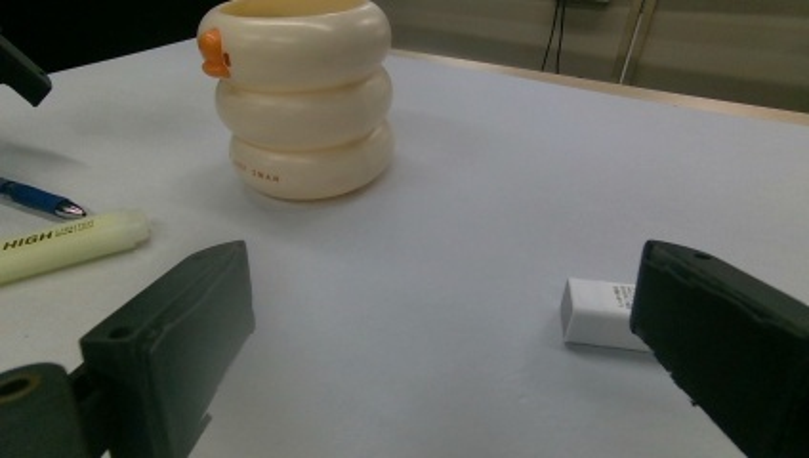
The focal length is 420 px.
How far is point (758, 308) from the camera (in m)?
0.063
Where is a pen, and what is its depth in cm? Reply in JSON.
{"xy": [29, 195], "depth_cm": 23.4}
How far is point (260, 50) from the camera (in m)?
0.188
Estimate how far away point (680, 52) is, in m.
1.227
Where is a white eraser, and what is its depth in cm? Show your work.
Position in the image: (596, 300)
Opposite edges: (603, 346), (610, 283)
Apparent size = √((610 - 603)² + (346 - 283)²) = 63 px
Physical size ≈ 2.4 cm
Distance = focal length × physical size / apparent size = 420 × 2.4 / 63 = 16.0 cm
